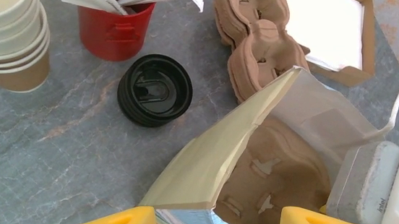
**Question:** Which is closer to the gripper's jaws: the loose black lid at pixel x=154, y=89, or the carrier at pixel x=275, y=171?
**Answer:** carrier

